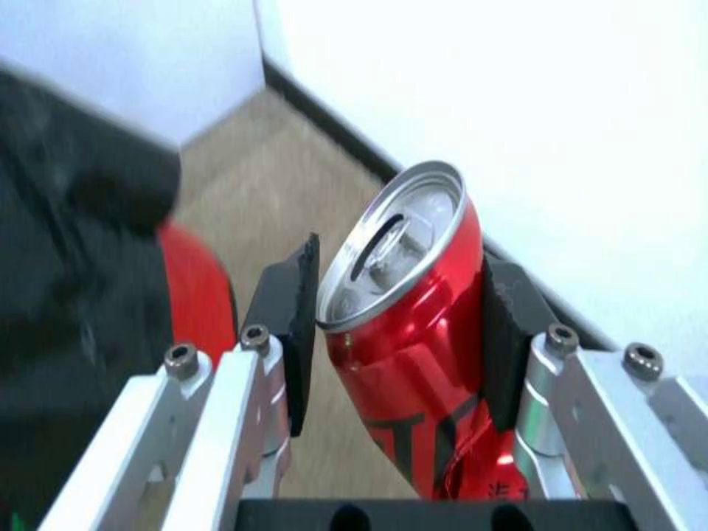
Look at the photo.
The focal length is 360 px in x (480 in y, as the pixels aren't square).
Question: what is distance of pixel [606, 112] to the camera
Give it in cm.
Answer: ~37.7 centimeters.

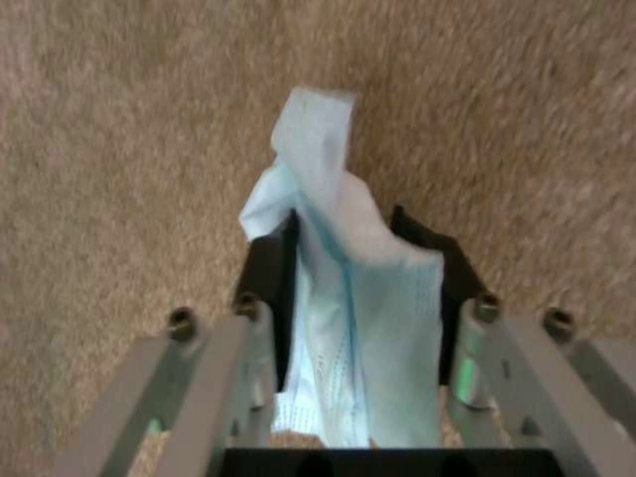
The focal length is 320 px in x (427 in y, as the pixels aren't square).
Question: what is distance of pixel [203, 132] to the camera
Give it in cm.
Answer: ~14.7 centimeters.

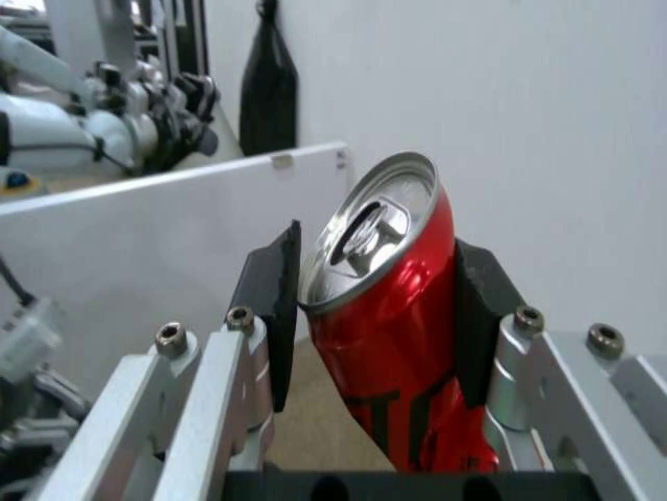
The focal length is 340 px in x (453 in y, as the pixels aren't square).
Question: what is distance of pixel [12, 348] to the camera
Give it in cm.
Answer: ~28.1 centimeters.

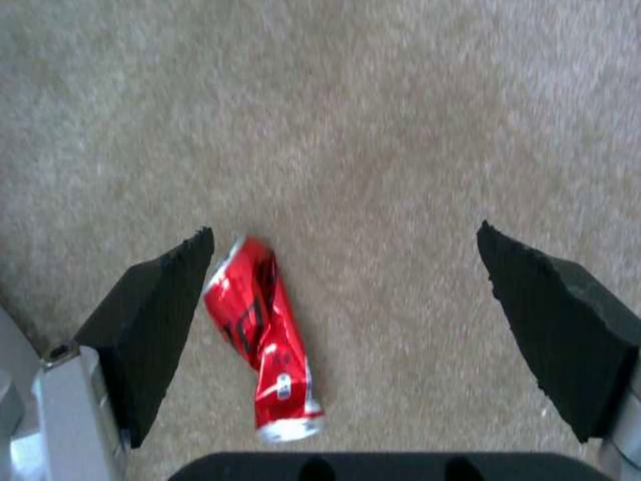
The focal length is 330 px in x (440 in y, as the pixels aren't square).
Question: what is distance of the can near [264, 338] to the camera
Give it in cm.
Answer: ~24.9 centimeters.

